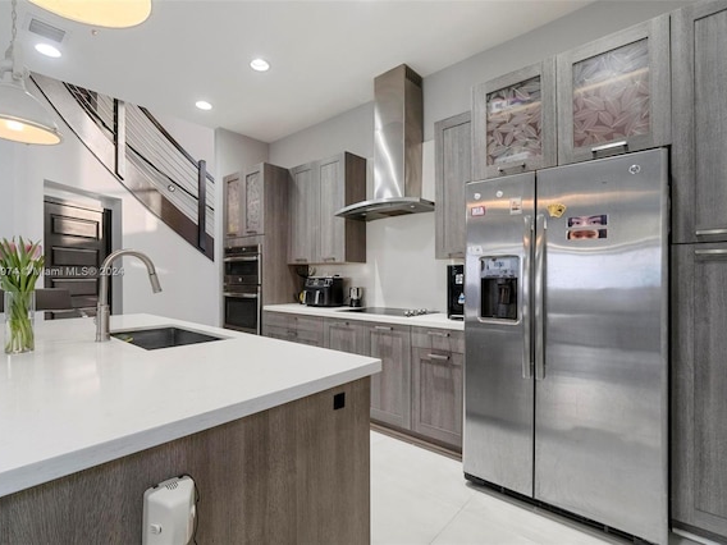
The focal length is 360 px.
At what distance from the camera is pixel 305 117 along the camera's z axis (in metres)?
4.12

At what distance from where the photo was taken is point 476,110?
2.32 metres

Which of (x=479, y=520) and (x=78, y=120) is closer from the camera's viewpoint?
(x=479, y=520)

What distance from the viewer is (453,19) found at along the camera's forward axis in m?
2.54

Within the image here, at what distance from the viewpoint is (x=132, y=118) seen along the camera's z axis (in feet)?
15.4

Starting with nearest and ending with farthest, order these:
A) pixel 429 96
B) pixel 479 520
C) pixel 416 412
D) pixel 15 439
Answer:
pixel 15 439, pixel 479 520, pixel 416 412, pixel 429 96

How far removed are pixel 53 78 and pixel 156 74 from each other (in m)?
1.12

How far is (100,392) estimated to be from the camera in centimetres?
93

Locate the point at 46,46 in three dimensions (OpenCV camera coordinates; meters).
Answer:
(-2.46, -1.75, 2.87)

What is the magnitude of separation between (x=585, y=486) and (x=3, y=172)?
5269mm

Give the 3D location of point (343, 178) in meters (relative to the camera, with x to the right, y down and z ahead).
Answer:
(-0.19, -0.92, 3.56)

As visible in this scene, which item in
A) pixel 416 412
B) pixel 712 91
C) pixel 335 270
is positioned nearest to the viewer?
pixel 712 91

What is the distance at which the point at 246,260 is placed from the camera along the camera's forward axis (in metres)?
4.07

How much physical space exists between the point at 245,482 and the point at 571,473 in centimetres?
170

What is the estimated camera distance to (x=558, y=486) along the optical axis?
185cm

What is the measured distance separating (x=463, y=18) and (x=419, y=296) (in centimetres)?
216

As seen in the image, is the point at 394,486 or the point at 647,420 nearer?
the point at 647,420

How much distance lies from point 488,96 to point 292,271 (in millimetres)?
2765

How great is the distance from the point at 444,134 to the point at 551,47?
0.92 meters

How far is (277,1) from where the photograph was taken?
7.81 ft

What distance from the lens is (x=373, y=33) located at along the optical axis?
2.70 meters

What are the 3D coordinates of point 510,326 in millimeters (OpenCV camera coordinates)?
(824, 305, 2024)

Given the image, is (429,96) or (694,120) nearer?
(694,120)
